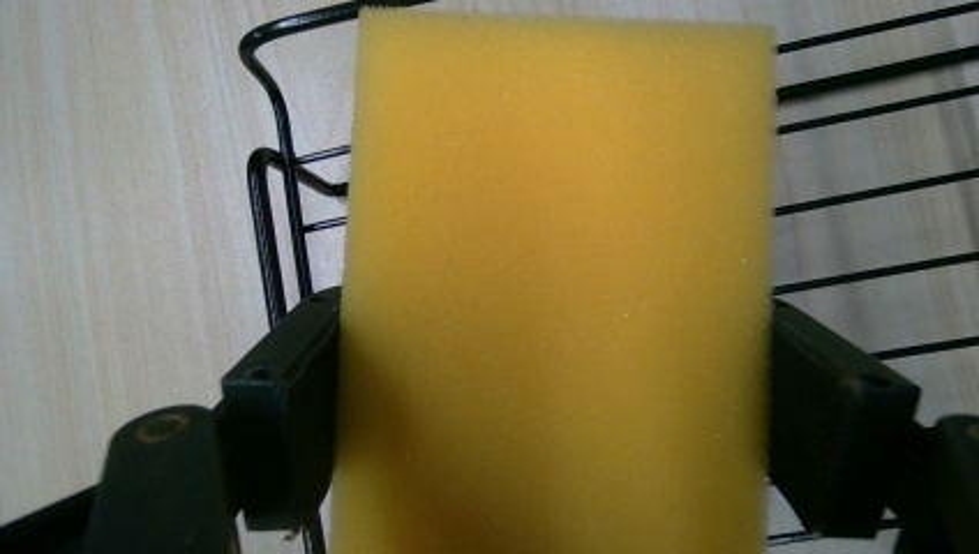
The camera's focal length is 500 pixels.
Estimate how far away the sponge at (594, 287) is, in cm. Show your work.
True size ≈ 6.2 cm
Endpoints: (344, 280), (769, 292)
Size in the image = √((769 - 344)² + (292 - 280)²) = 425 px
Distance = focal length · true size / size in the image = 500 · 6.2 / 425 = 7.3 cm
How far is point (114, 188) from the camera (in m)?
0.166
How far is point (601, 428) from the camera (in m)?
0.069
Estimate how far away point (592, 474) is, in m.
0.068
